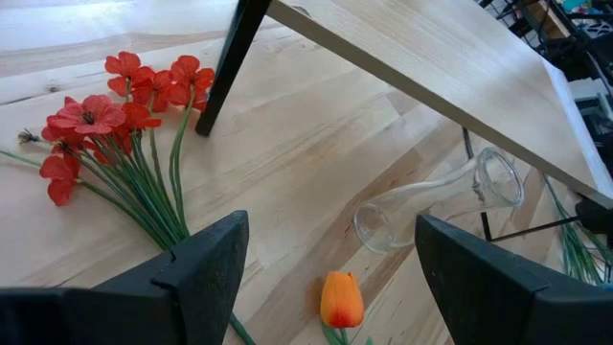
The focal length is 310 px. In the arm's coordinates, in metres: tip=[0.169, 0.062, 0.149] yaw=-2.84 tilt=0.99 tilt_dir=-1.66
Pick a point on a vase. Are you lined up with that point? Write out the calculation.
Vase: pixel (482, 187)
Spot straight below the gripper: (214, 296)
Offset right in the image ≈ 0.159 m
Offset up in the image ≈ 0.072 m
Image right, in the arm's axes = (cos(yaw), sin(yaw)) = (cos(-2.84), sin(-2.84)) = (-0.955, -0.297)
Image up, in the arm's axes = (-sin(yaw), cos(yaw)) = (0.297, -0.955)
Move = offset right × image right + offset up × image up = 0.159 × (-0.955, -0.297) + 0.072 × (0.297, -0.955) = (-0.130, -0.116) m
New position = tip + move = (0.169, 0.062) + (-0.130, -0.116) = (0.039, -0.054) m
Length of the move = √((-0.130)² + (-0.116)²) = 0.174 m
Lined up (within 0.02 m)? 0.174 ≥ 0.02, so no
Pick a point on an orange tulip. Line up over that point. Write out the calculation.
Orange tulip: pixel (341, 310)
Spot straight below the gripper: (214, 296)
Offset right in the image ≈ 0.094 m
Offset up in the image ≈ -0.007 m
Image right, in the arm's axes = (cos(yaw), sin(yaw)) = (cos(-2.84), sin(-2.84)) = (-0.955, -0.297)
Image up, in the arm's axes = (-sin(yaw), cos(yaw)) = (0.297, -0.955)
Move = offset right × image right + offset up × image up = 0.094 × (-0.955, -0.297) + (-0.007) × (0.297, -0.955) = (-0.092, -0.021) m
New position = tip + move = (0.169, 0.062) + (-0.092, -0.021) = (0.077, 0.041) m
Length of the move = √((-0.092)² + (-0.021)²) = 0.094 m
Lined up before moving (within 0.02 m)? 0.094 ≥ 0.02, so no
